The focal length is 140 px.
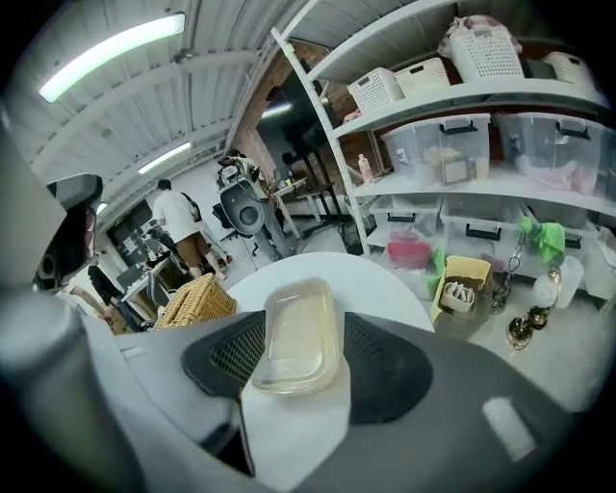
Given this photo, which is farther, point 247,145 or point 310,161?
point 247,145

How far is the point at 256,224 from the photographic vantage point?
1.229 metres

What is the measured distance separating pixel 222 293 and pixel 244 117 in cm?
332.0

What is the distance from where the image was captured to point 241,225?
1.220 metres

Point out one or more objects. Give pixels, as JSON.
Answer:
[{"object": "clear lidded container", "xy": [300, 332]}]

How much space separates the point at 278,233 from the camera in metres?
1.576

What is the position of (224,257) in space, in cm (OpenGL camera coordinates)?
(-156.2, -26.0, -265.1)

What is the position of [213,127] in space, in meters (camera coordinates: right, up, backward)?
(-2.009, 2.556, -2.398)

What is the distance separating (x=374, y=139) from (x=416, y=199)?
64.1 cm

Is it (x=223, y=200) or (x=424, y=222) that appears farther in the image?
(x=223, y=200)

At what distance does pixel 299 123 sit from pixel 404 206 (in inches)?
44.85

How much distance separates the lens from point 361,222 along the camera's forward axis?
1.064 m

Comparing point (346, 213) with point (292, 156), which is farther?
point (346, 213)

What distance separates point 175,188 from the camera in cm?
326.2

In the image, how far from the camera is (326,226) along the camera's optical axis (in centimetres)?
199.8

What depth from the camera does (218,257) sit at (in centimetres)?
267.3

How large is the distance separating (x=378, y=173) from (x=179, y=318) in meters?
1.376

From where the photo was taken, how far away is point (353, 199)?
98.5 centimetres
